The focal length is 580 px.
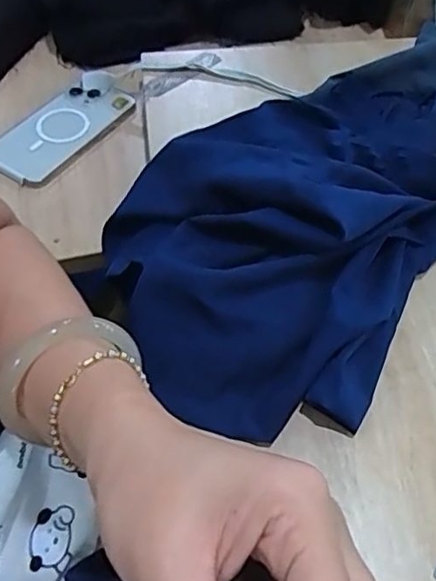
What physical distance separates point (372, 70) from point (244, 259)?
0.28 meters

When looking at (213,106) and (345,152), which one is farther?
(213,106)

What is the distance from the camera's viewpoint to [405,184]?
459mm

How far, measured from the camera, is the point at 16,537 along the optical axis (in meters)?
0.40

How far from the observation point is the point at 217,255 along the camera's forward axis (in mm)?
430

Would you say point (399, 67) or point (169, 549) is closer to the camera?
point (169, 549)

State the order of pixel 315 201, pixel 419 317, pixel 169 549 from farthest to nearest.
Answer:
pixel 419 317 > pixel 315 201 > pixel 169 549

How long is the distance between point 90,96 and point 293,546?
0.59m

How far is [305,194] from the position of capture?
16.31 inches

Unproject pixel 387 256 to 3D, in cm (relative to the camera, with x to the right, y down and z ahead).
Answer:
(13.5, -2.7, 44.6)

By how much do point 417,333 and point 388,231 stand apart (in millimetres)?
85

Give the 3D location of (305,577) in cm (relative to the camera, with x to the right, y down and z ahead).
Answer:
(2.4, 7.9, 16.0)

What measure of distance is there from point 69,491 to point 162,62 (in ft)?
1.48

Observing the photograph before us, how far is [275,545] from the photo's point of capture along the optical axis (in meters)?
0.17

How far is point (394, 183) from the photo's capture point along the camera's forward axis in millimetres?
458

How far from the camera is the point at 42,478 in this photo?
0.42m

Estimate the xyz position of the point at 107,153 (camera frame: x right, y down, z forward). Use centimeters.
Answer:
(-11.6, -14.7, 62.3)

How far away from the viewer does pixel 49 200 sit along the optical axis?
576mm

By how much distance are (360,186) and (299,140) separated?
0.276 feet

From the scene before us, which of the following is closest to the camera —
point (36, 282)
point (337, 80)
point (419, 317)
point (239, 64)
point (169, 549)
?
point (169, 549)

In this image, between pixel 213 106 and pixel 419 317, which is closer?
pixel 419 317

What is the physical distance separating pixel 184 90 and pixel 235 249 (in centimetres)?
26.4

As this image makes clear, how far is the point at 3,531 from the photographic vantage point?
1.305ft
